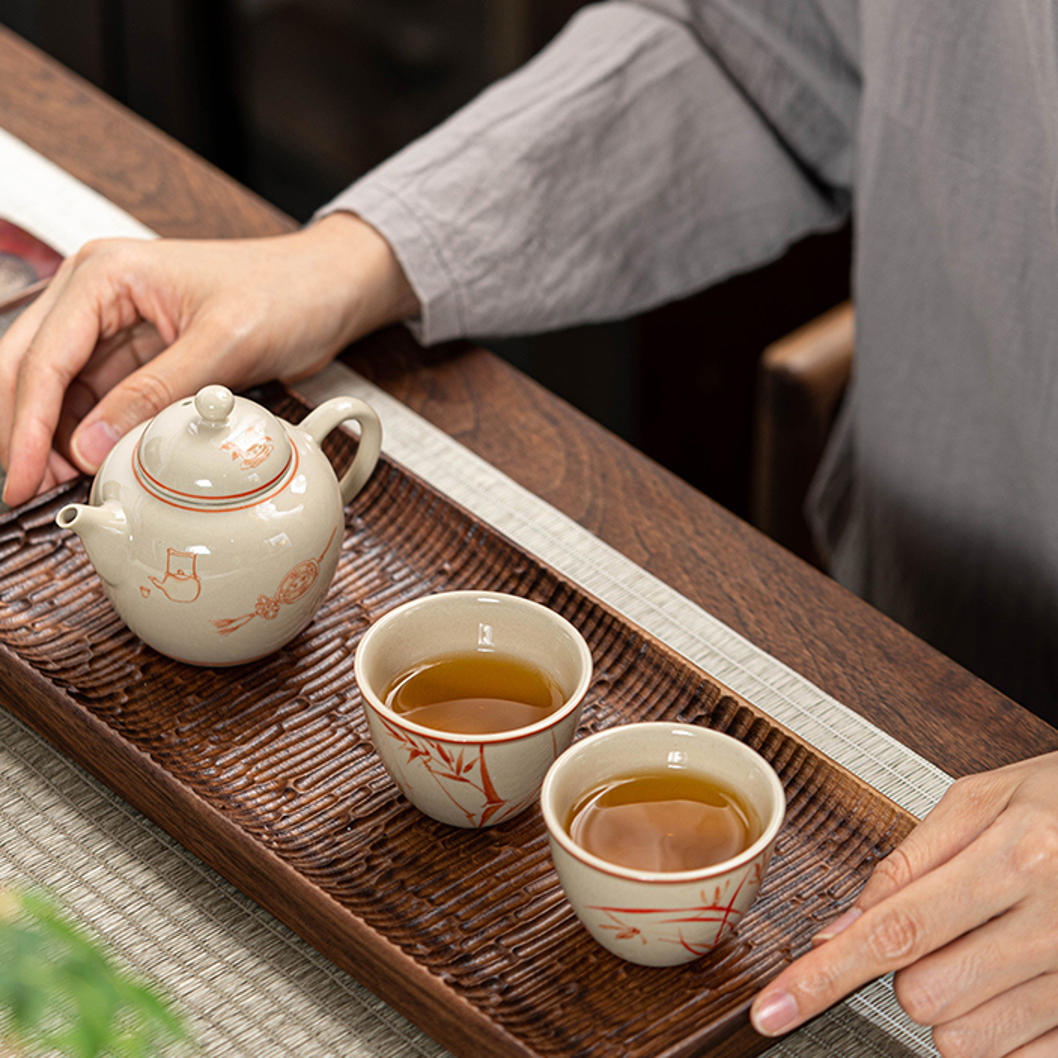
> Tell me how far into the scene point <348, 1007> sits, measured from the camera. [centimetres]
68.6
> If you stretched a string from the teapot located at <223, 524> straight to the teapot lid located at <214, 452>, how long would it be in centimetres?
2.3
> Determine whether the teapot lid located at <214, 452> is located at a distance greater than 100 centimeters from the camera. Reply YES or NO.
NO
